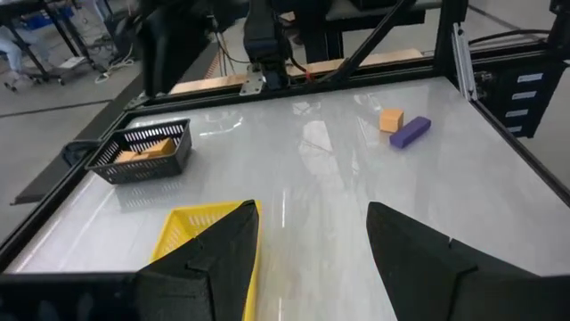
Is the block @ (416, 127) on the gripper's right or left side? right
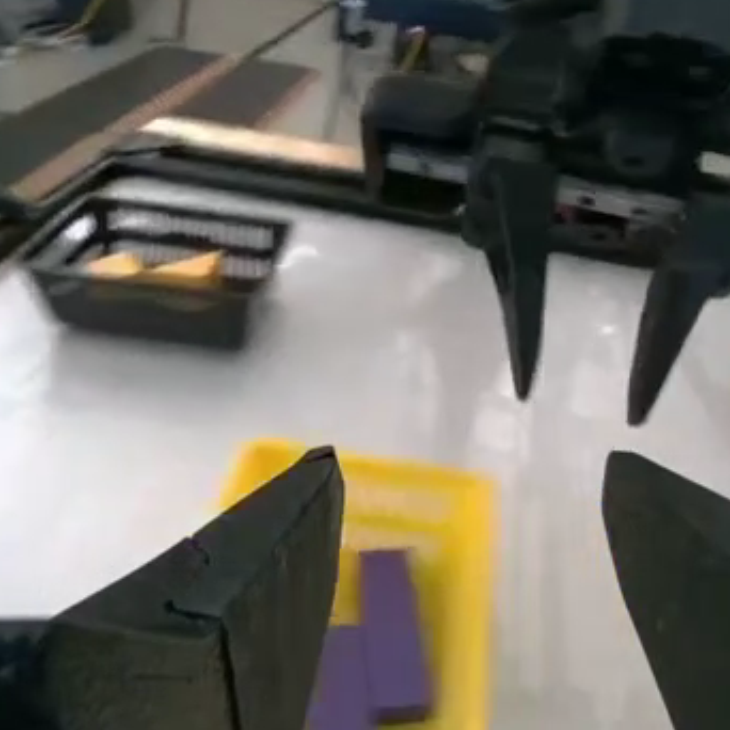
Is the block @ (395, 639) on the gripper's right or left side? left
